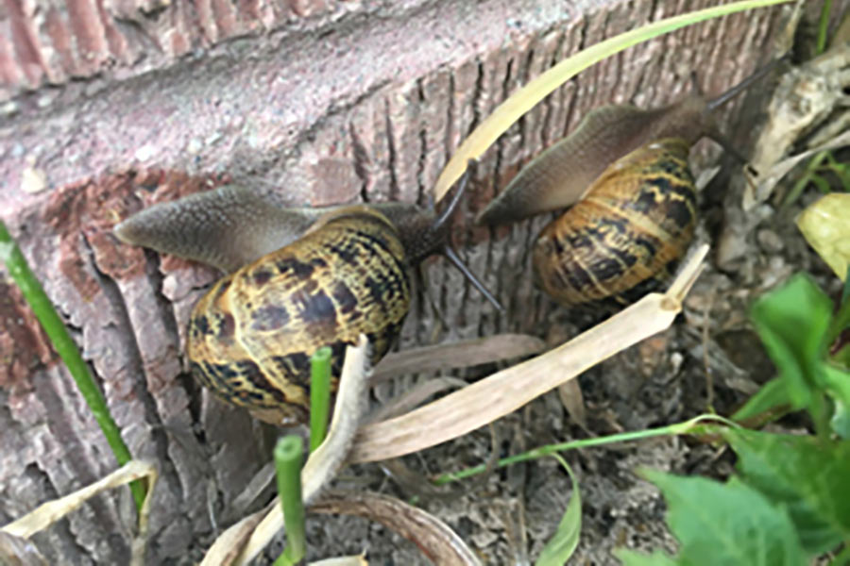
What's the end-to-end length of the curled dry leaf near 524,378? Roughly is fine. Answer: 5 cm
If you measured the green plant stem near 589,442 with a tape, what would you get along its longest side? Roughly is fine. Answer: 4 cm
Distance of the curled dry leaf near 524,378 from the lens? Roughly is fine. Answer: 16 cm
